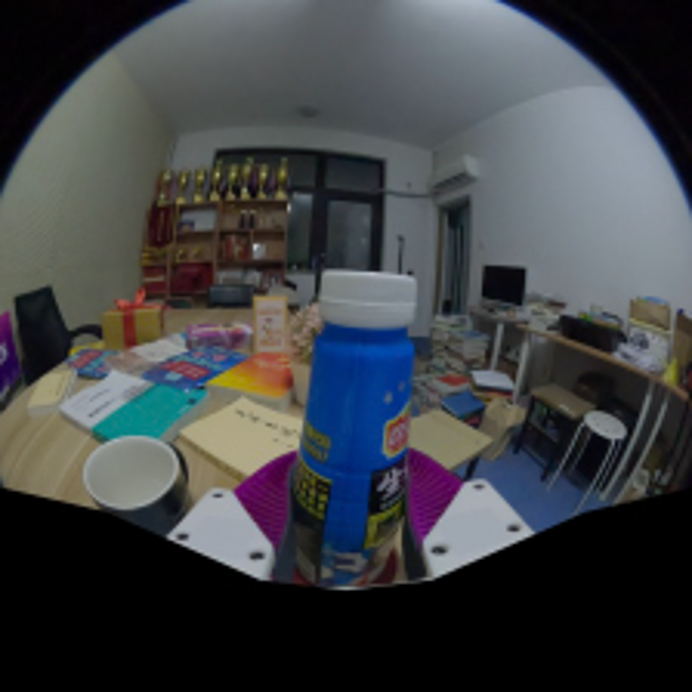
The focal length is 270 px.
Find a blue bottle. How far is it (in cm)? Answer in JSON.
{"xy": [356, 434], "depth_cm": 8.8}
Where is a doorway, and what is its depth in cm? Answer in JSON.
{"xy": [341, 217], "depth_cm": 337.2}
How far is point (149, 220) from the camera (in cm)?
232.7
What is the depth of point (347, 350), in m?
0.086
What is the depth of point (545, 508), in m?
0.962
